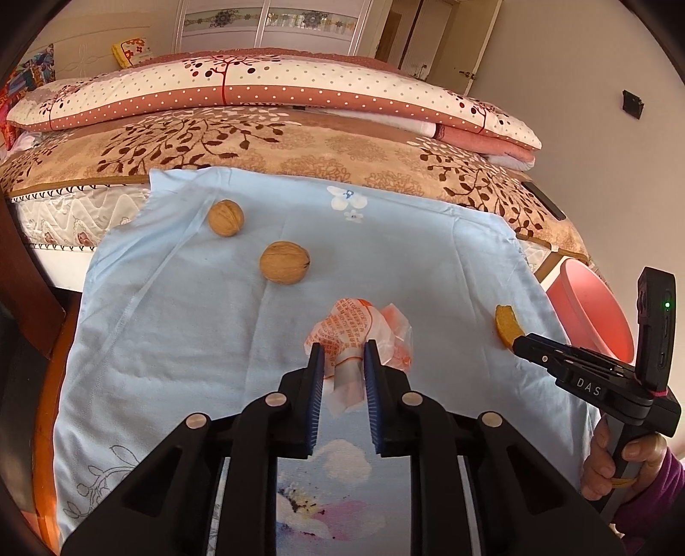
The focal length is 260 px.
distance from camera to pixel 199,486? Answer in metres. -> approx. 0.042m
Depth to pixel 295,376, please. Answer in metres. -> approx. 0.092m
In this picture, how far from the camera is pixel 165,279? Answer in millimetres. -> approx. 177mm
